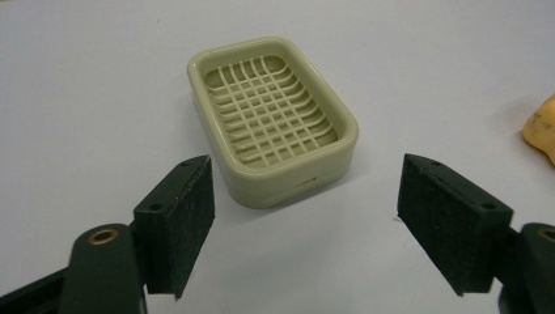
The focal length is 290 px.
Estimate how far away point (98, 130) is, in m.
0.21
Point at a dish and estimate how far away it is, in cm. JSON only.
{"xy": [272, 118], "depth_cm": 19.5}
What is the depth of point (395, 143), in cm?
20.7
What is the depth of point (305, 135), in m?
0.19
